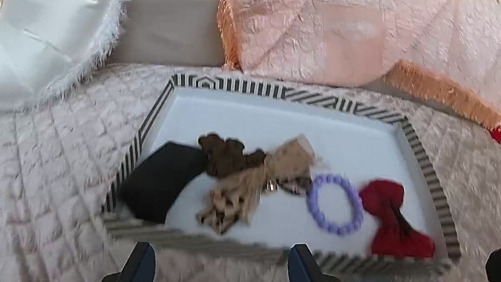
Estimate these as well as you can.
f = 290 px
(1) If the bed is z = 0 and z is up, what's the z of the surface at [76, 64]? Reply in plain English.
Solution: Its height is 57 mm.
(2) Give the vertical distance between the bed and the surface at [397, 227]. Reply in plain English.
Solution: Its height is 16 mm.
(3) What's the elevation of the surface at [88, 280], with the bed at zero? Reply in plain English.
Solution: It's 0 mm up.
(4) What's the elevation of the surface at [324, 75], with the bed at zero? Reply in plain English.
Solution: It's 21 mm up.
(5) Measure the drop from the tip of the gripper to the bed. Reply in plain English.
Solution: The tips are 94 mm up.
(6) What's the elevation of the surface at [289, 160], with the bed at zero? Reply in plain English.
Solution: It's 31 mm up.
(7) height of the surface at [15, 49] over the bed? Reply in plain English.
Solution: It's 103 mm up.
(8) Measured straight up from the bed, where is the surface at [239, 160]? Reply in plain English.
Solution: Its height is 22 mm.
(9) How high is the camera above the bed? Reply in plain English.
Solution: It's 214 mm up.
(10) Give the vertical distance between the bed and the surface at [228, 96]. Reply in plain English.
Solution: It's 16 mm up.
